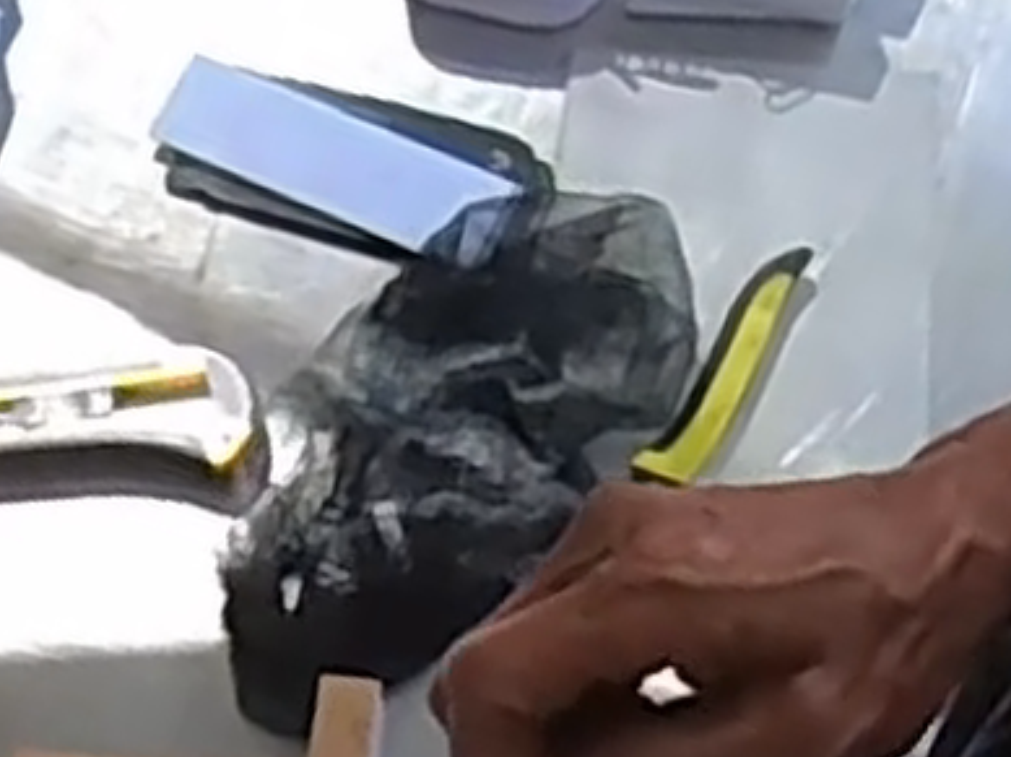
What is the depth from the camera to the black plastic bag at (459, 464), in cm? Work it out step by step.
Opposite edges: (670, 212), (231, 672)
True span across the view ≈ 21.5 cm
Span in the image = sqrt((670 - 231)^2 + (672 - 212)^2) = 636 px
Focal length ≈ 1950 px
Depth = focal length * true span / span in the image = 1950 * 21.5 / 636 = 65.9 cm
